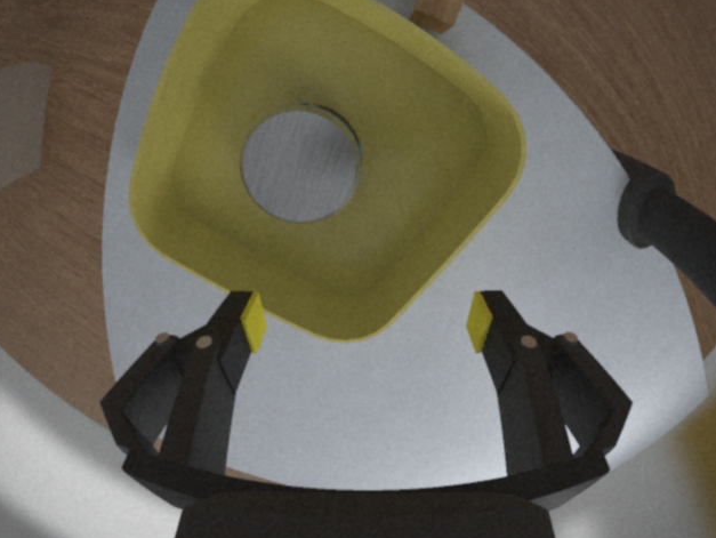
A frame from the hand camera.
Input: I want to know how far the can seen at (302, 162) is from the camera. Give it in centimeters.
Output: 18.7cm, roughly.
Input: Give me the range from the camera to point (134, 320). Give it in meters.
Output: Close to 0.331m.
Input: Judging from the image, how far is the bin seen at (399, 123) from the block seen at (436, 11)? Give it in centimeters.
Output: 8.8cm
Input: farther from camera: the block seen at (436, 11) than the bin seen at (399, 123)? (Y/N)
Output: N
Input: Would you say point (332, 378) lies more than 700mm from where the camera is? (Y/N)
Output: N
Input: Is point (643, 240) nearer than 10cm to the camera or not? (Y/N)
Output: N
